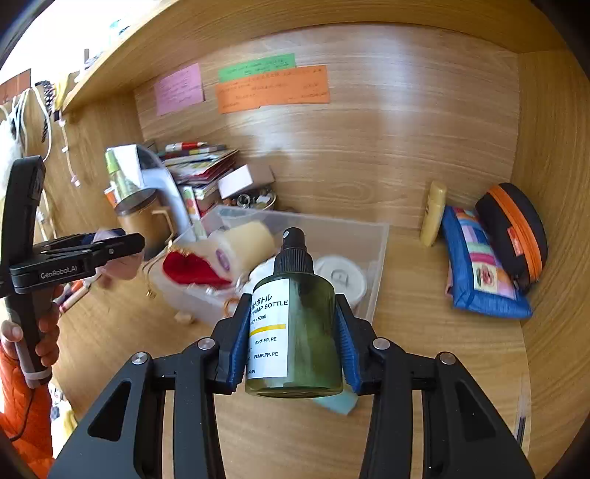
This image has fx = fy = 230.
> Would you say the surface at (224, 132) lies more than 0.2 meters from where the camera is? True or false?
true
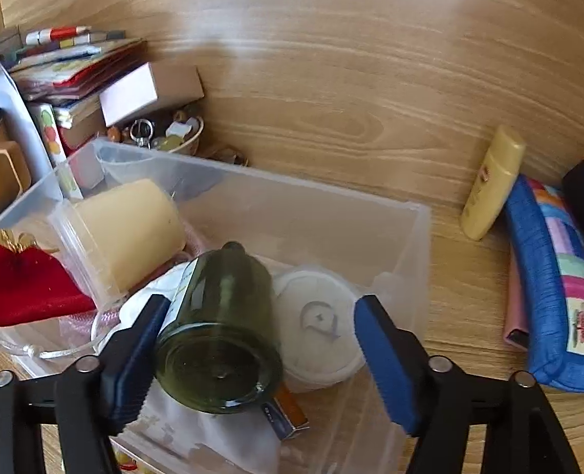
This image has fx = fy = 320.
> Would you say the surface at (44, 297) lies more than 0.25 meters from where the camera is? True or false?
false
